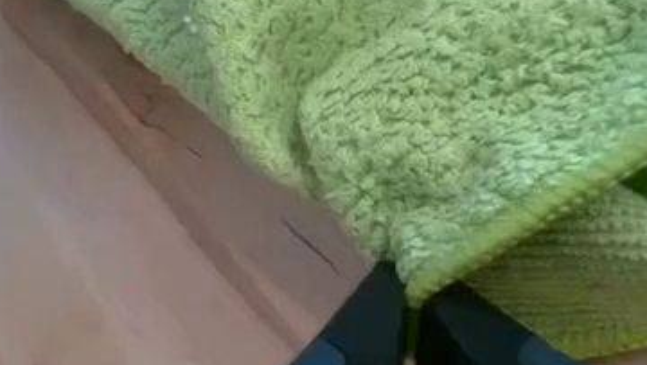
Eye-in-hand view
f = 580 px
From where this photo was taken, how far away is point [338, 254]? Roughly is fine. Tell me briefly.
Roughly 130mm.
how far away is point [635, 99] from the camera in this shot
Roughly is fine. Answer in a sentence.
Its depth is about 92mm.
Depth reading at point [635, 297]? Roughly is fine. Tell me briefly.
97mm or so.
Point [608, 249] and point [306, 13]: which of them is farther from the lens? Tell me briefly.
Farther: point [306, 13]
